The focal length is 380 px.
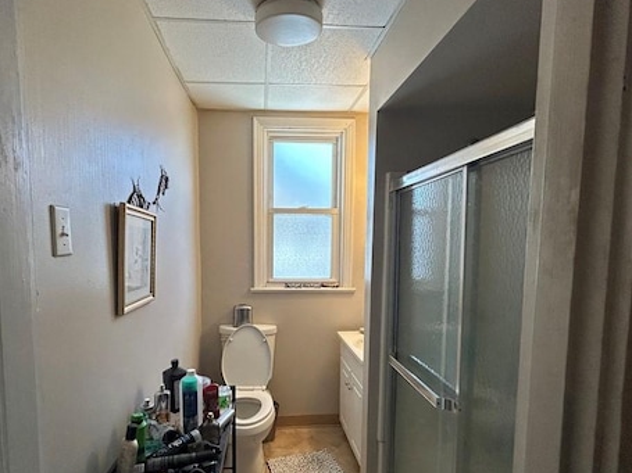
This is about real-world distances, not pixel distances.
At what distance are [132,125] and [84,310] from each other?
739mm

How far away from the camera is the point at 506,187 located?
3.60ft

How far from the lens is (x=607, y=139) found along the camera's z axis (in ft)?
1.28

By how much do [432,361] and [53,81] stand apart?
56.6 inches

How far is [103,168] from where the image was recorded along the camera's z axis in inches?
42.7

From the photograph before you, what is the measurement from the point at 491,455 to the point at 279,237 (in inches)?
78.5

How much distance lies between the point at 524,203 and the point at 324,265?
192cm

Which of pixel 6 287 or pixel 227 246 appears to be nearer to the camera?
pixel 6 287

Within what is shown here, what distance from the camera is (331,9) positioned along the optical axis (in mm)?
1591

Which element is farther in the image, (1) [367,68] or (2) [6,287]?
(1) [367,68]

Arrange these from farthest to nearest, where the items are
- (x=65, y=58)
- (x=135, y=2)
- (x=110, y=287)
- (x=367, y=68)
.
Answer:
(x=367, y=68)
(x=135, y=2)
(x=110, y=287)
(x=65, y=58)

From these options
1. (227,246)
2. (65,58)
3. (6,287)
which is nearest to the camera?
(6,287)

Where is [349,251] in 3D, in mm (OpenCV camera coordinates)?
(227, 125, 2807)

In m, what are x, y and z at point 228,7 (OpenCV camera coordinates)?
(-0.35, -0.89, 1.53)

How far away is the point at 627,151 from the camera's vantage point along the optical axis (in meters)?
0.38

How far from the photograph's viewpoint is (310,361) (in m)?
2.73

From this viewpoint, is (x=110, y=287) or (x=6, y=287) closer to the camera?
(x=6, y=287)

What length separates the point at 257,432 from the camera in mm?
1947

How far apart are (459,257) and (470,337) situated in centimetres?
26

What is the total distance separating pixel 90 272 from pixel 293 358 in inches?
77.2

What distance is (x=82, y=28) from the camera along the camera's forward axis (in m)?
0.97

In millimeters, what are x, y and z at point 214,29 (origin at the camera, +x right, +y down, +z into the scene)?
(-447, -882, 1675)

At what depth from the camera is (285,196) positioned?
9.27ft
